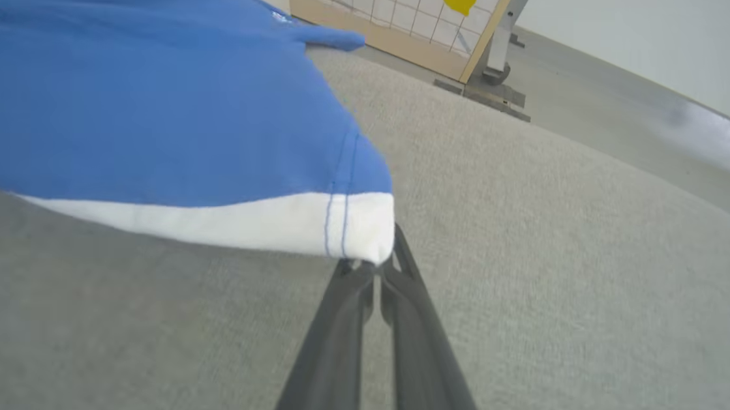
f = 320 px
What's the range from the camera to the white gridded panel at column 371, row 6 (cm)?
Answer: 70.7 cm
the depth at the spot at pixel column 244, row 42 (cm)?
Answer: 23.2 cm
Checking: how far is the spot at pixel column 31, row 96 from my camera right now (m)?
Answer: 0.187 m
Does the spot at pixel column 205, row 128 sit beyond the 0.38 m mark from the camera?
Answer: no
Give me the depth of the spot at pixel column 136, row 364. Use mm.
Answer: 150 mm
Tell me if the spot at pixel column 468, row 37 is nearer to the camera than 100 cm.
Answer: yes
